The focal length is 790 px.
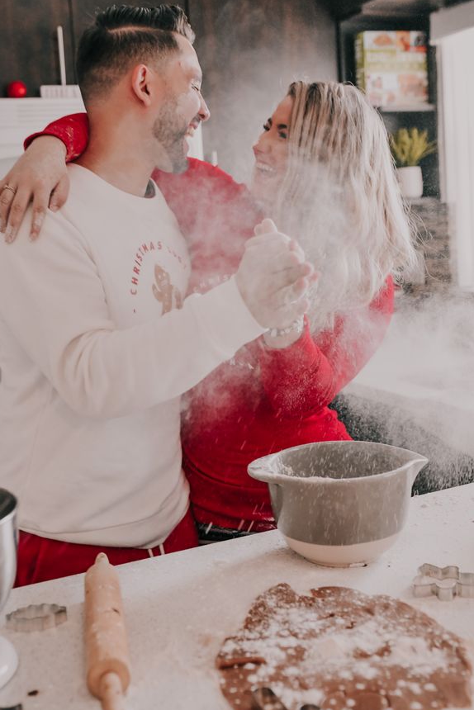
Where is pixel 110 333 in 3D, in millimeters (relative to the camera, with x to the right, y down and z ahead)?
(-175, -30, 1092)

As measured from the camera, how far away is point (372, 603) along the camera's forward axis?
0.96m

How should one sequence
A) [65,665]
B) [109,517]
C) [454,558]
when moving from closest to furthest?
[65,665]
[454,558]
[109,517]

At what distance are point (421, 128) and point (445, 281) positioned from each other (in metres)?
0.61

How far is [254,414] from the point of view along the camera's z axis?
1.47 m

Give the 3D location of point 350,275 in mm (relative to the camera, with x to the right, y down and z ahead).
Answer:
(234, -165, 1637)

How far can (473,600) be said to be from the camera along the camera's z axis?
0.97m

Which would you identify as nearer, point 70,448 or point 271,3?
point 70,448

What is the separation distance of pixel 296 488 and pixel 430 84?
8.05 feet

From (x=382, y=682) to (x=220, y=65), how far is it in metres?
2.63

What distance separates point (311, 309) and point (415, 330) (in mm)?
1415

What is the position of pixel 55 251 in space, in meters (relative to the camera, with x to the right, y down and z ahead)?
(-0.26, -0.15, 1.15)

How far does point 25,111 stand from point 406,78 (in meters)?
1.44

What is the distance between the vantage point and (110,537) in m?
1.29

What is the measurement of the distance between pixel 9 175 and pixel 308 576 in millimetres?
760

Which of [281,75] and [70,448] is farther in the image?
[281,75]

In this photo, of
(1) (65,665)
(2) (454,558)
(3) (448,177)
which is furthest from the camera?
(3) (448,177)

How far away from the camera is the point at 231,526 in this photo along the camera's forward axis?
145 centimetres

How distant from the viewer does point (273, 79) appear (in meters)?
3.09

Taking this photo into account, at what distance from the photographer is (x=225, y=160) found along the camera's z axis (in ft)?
9.89

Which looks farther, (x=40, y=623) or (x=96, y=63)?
(x=96, y=63)

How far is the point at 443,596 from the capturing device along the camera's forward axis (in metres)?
0.97

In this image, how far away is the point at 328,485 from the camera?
40.4 inches
